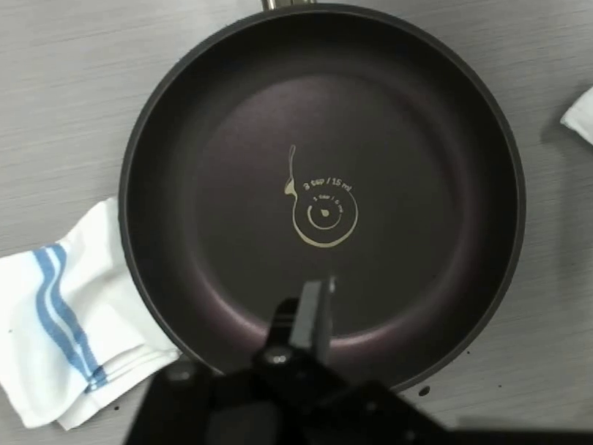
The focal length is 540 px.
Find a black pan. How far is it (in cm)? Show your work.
Location: (322, 164)
Endpoints: (122, 174), (523, 208)
Apparent span = √((523 - 122)² + (208 - 174)²) = 402 px
Real span ≈ 31.7 cm
Distance = focal length · real span / apparent span = 540 · 31.7 / 402 = 42.6 cm
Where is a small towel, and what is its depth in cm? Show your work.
Location: (71, 339)
Endpoints: (35, 250), (108, 403)
Apparent span = √((108 - 35)² + (403 - 250)²) = 170 px
Real span ≈ 15.0 cm
Distance = focal length · real span / apparent span = 540 · 15.0 / 170 = 47.6 cm
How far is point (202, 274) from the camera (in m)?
0.47
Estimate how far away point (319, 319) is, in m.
0.13
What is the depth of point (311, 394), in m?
0.10
